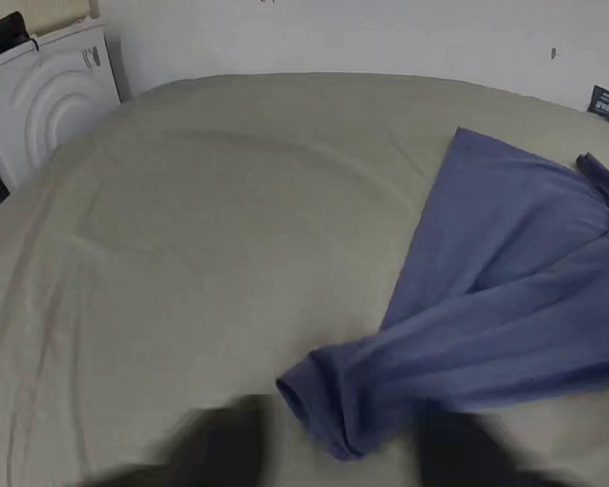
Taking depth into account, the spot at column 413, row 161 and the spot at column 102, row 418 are 16 inches apart.
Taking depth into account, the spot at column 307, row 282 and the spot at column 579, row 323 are 8 inches apart.
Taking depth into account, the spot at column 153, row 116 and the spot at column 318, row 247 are 24 inches apart.
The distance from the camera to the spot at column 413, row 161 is 14 inches.
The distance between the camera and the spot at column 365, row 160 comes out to 14 inches.
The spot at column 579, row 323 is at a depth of 6 inches.
